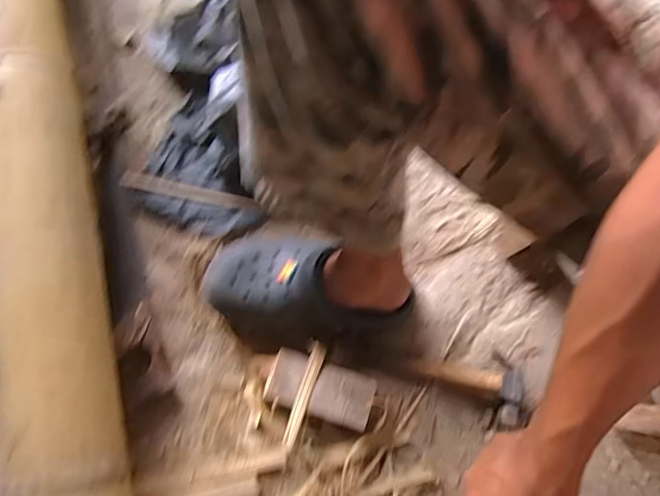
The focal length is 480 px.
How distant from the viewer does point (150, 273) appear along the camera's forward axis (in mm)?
659

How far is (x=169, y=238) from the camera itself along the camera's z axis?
674 millimetres

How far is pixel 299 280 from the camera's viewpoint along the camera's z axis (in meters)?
0.585

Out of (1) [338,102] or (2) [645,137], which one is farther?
(1) [338,102]

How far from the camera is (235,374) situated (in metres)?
0.611

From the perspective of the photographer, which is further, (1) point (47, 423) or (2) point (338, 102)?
(1) point (47, 423)

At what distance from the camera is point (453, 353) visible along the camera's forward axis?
0.651 m

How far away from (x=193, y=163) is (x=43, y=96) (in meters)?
0.200

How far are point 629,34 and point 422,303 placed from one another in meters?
0.435

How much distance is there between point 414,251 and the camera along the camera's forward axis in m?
0.692

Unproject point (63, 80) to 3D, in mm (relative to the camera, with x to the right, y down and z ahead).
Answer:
(-329, -206, 596)

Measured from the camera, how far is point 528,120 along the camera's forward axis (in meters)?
0.299

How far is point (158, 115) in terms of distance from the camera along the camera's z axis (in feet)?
2.429

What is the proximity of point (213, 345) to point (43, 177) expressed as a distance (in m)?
0.278

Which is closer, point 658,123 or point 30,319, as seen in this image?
point 658,123

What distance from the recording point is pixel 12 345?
1.531 ft

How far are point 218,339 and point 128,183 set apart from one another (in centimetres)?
25.9

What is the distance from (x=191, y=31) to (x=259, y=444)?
0.570m

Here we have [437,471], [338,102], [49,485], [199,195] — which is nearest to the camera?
[338,102]

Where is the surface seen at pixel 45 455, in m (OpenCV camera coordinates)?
(-0.261, 0.190, 0.444)

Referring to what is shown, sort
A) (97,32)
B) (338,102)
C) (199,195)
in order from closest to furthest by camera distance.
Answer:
(338,102), (199,195), (97,32)

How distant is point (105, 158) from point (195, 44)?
0.208 m

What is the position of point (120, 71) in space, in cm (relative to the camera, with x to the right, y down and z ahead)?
(-32.7, -27.5, 75.3)
